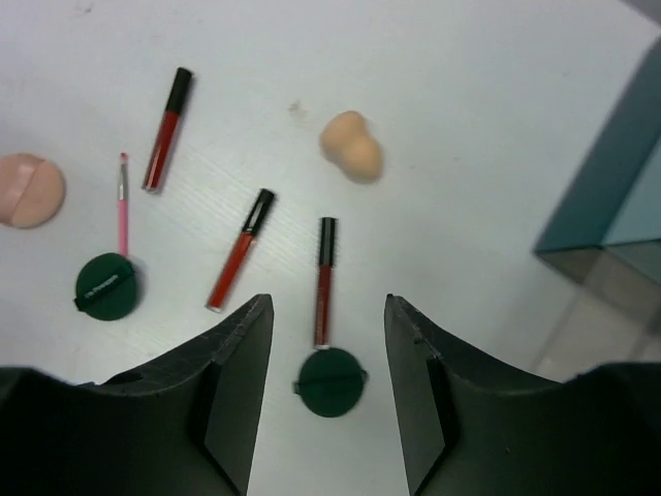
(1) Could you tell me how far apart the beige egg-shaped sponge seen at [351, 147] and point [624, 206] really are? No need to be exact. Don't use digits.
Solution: one hundred eighty-six millimetres
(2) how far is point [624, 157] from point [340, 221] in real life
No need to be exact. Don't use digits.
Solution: two hundred fifteen millimetres
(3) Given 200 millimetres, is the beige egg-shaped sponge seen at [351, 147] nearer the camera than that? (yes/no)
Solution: no
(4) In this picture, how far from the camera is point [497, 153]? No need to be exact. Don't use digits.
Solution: three hundred forty-six millimetres
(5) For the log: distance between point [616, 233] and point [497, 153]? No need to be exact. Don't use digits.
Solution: one hundred twenty-three millimetres
